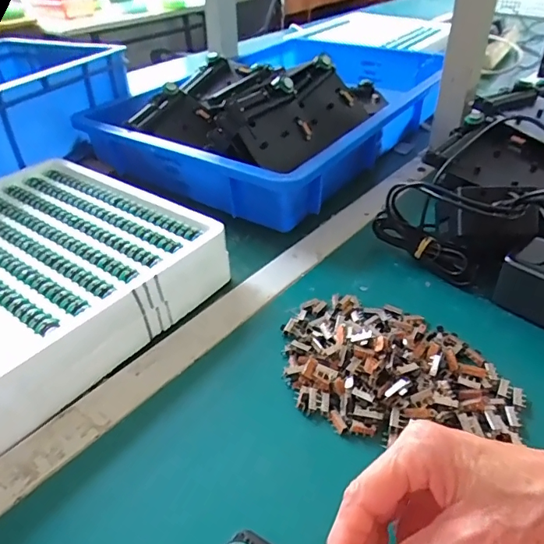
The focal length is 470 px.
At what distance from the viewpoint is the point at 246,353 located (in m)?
0.38

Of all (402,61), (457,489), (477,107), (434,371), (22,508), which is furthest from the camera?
(402,61)

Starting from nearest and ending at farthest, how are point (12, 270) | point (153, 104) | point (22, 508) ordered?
point (22, 508), point (12, 270), point (153, 104)

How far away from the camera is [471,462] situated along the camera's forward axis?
21.4 centimetres

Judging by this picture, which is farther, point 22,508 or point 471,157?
point 471,157

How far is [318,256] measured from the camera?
0.49 meters

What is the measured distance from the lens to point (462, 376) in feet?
1.14

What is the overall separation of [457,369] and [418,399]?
4.7cm

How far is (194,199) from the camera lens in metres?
0.60

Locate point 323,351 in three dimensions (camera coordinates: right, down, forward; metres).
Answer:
(0.039, 0.060, 0.352)

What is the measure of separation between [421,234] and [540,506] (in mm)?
295

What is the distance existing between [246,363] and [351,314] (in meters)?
0.10

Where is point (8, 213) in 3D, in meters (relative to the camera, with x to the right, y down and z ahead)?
(-0.274, -0.060, 0.491)

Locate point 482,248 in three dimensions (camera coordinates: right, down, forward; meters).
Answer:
(0.189, -0.021, 0.425)

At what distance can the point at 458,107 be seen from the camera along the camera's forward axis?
0.66 m

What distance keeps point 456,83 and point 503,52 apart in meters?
0.63

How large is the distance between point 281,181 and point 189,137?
0.25 metres

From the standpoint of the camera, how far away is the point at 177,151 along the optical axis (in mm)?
545

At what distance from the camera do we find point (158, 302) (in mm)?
395

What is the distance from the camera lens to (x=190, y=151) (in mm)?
544

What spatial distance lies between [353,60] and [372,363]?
2.645 feet

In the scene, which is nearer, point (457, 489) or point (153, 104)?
point (457, 489)

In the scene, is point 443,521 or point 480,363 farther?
point 480,363
